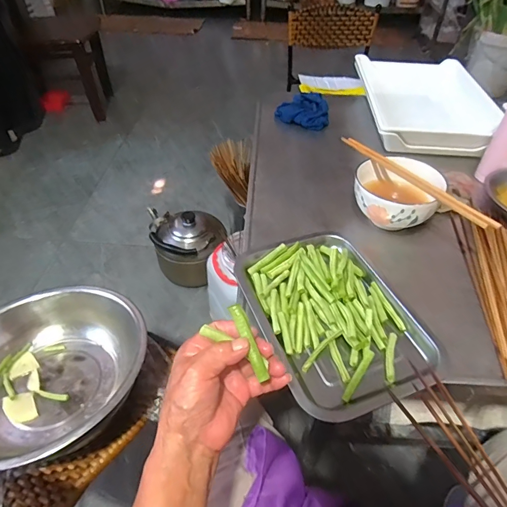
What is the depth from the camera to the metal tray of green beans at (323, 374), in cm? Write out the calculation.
Edge pixels: (275, 243), (372, 411)
True size parallel to the image plane ≈ 24.3 cm
Apparent size = sqrt((372 - 275)^2 + (411 - 243)^2) = 194 px
Focal length ≈ 380 px
Depth = focal length * true size / apparent size = 380 * 24.3 / 194 = 47.6 cm
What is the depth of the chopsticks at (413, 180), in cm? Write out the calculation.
Edge pixels: (342, 137), (496, 229)
True size parallel to the image plane ≈ 26.7 cm
Apparent size = sqrt((496 - 342)^2 + (229 - 137)^2) = 179 px
Depth = focal length * true size / apparent size = 380 * 26.7 / 179 = 56.7 cm
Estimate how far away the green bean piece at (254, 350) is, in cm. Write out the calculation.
Edge pixels: (233, 305), (266, 381)
True size parallel to the image plane ≈ 7.1 cm
Apparent size = sqrt((266 - 233)^2 + (381 - 305)^2) = 83 px
Depth = focal length * true size / apparent size = 380 * 7.1 / 83 = 32.5 cm
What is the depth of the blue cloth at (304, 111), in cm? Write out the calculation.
Edge pixels: (274, 112), (328, 112)
True size parallel to the image plane ≈ 12.4 cm
Apparent size = 328 - 274 = 54 px
Depth = focal length * true size / apparent size = 380 * 12.4 / 54 = 87.3 cm
